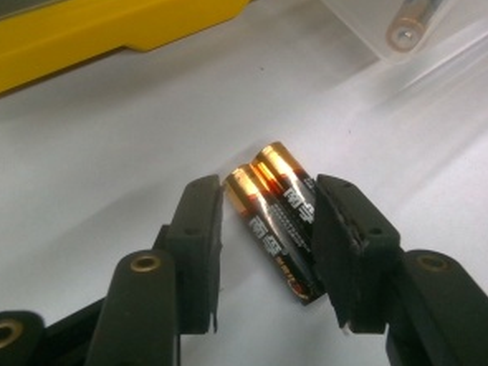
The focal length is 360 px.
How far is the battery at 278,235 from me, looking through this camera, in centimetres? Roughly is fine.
12
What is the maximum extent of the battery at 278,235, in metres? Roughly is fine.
0.05
